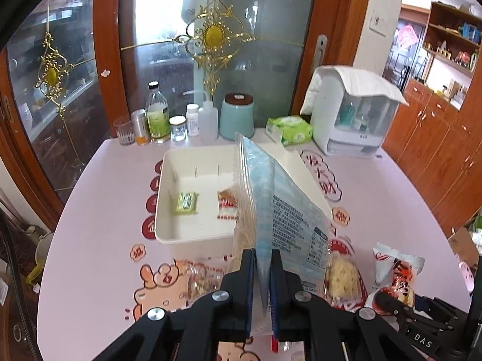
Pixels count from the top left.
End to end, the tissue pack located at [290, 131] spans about 0.154m.
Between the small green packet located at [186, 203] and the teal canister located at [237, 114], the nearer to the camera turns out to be the small green packet.
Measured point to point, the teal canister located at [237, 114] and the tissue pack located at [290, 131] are 0.174m apart.
